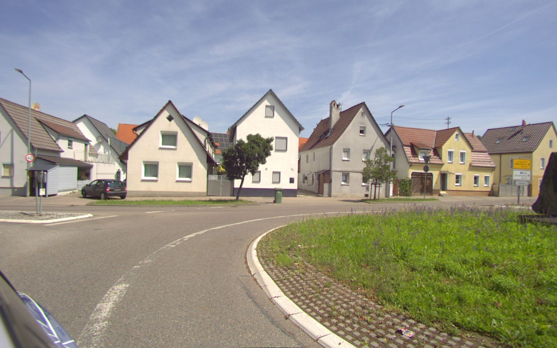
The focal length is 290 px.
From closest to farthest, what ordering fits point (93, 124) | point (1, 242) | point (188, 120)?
point (1, 242) < point (188, 120) < point (93, 124)

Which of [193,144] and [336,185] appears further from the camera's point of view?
[336,185]

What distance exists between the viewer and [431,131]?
3447 centimetres

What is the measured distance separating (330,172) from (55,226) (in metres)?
21.4

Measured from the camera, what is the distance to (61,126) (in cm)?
2853

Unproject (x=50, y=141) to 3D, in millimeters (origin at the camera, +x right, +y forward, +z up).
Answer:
(-18964, 24598, 2607)

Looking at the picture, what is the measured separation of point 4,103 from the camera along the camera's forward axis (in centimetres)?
2183

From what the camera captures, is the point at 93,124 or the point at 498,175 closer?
the point at 93,124

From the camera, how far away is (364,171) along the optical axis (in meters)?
27.2

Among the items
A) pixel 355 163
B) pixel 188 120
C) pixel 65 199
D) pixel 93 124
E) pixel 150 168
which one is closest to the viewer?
pixel 65 199

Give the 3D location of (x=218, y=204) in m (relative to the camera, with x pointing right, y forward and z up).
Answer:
(-3.52, 18.11, -1.94)

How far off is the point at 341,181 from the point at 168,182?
49.8 feet

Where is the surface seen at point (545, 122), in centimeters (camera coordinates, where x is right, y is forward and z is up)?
(3481, 3716, 627)

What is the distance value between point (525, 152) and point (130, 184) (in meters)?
43.9

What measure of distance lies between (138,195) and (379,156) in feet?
63.2

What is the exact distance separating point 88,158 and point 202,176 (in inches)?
596

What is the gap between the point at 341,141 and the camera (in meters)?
26.8

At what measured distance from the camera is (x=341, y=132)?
26.8 meters

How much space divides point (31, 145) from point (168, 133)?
9765 mm

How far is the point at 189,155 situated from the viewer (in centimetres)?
2368

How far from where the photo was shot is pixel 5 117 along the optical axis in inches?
841

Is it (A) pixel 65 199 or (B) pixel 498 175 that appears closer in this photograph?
(A) pixel 65 199

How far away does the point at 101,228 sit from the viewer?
9.26m
